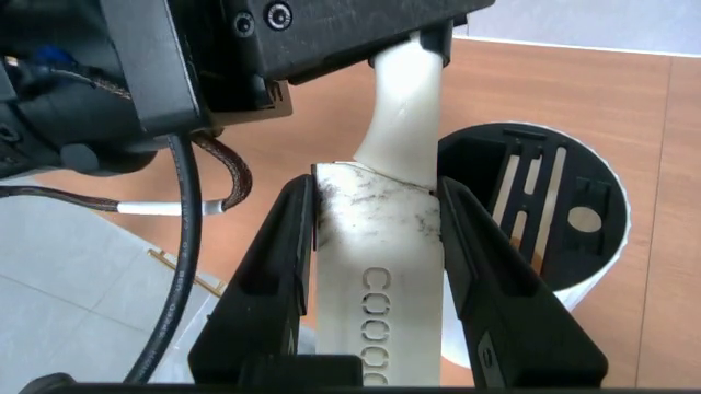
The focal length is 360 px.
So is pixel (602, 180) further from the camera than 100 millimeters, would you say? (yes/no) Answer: Yes.
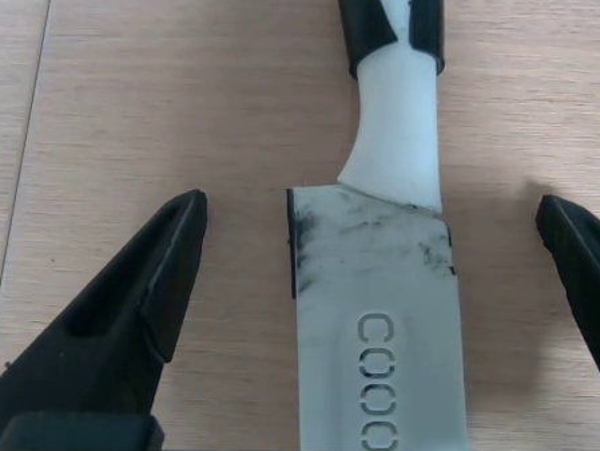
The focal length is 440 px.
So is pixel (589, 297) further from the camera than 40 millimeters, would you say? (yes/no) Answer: Yes.
